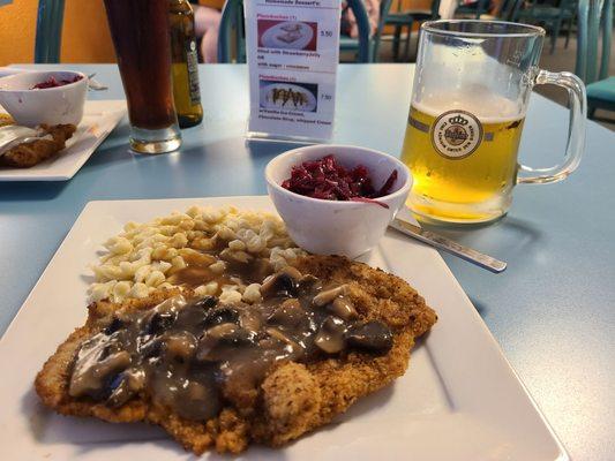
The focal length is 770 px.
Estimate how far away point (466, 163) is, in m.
0.547
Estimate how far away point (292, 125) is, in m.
0.734
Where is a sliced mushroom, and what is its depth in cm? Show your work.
Position in the image: (97, 375)
Edge pixels: (68, 392), (129, 354)
Apparent size = sqrt((129 - 68)^2 + (392 - 354)^2) = 72 px
True size: about 3.9 cm
Distance = focal length * true size / apparent size = 770 * 3.9 / 72 = 41.7 cm
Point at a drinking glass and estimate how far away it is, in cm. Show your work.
Position in the image: (478, 118)
Edge pixels: (457, 221), (499, 23)
Apparent size = sqrt((499 - 457)^2 + (221 - 23)^2) = 202 px
True size: about 14.6 cm
Distance = focal length * true size / apparent size = 770 * 14.6 / 202 = 55.7 cm
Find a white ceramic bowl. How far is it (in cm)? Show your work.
Position in the image: (335, 214)
Edge pixels: (274, 203), (405, 199)
Apparent size = sqrt((405 - 274)^2 + (203 - 199)^2) = 131 px
True size: about 8.8 cm
Distance = focal length * true size / apparent size = 770 * 8.8 / 131 = 51.7 cm
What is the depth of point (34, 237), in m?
0.556
